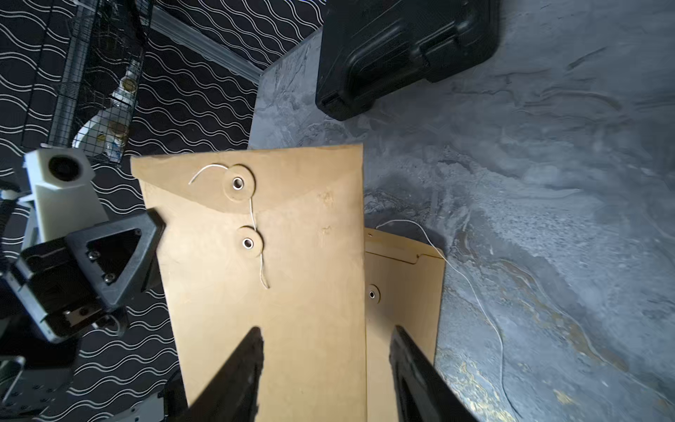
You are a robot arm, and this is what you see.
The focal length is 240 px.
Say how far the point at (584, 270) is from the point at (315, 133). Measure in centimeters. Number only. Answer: 41.4
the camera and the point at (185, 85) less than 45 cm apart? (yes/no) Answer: No
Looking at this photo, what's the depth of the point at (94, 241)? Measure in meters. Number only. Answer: 0.204
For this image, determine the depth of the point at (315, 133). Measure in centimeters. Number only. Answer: 47.7
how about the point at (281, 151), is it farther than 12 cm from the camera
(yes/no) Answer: Yes
